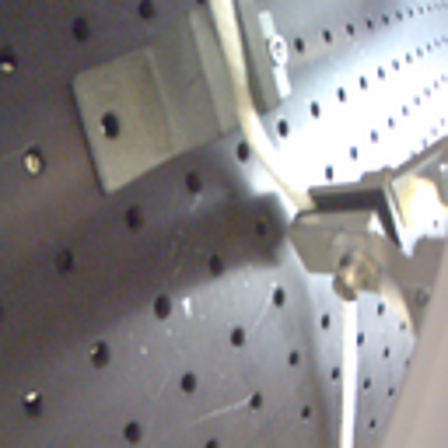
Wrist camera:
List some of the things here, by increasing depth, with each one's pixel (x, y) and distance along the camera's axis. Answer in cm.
brass screw: [33, 162]; 10.5 cm
metal bracket: [166, 99]; 11.7 cm

